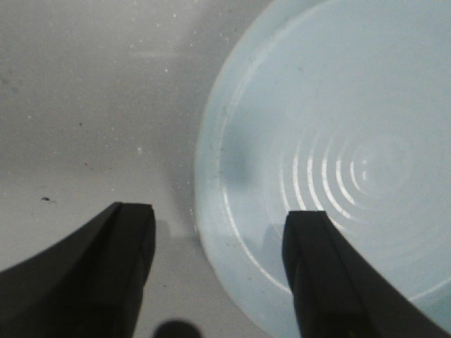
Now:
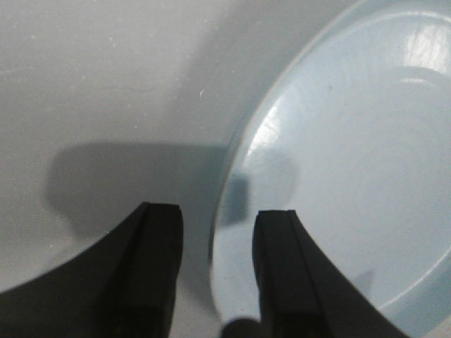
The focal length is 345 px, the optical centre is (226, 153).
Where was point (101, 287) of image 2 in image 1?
on the gripper
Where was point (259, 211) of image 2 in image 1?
on the gripper
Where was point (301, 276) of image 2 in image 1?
on the gripper
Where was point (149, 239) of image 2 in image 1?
on the gripper
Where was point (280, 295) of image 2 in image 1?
on the gripper
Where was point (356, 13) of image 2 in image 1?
out of view
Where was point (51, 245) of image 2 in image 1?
out of view
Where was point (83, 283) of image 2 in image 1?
on the gripper
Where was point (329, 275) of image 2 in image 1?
on the gripper
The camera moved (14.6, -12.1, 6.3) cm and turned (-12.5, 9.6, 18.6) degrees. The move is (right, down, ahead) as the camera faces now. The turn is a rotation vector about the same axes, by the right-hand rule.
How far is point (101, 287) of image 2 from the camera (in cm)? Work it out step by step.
Same point in image 1: it moves with the camera, so can't triangulate
Estimated depth ~ 7.0 cm
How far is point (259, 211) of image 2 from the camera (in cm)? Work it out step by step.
Same point in image 1: it moves with the camera, so can't triangulate
Estimated depth ~ 11.4 cm
